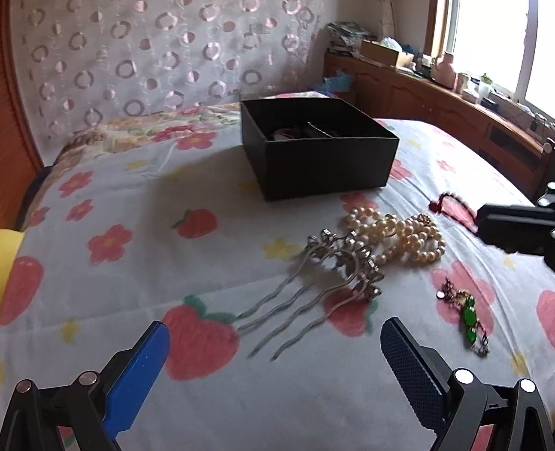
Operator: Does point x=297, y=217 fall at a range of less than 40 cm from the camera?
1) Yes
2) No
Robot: 1
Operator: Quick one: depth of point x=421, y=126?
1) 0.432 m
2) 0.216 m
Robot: 1
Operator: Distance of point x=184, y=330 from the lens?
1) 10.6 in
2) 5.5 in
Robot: 2
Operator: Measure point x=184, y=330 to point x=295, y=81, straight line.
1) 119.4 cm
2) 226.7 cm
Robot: 2
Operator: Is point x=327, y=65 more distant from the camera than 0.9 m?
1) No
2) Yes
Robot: 2
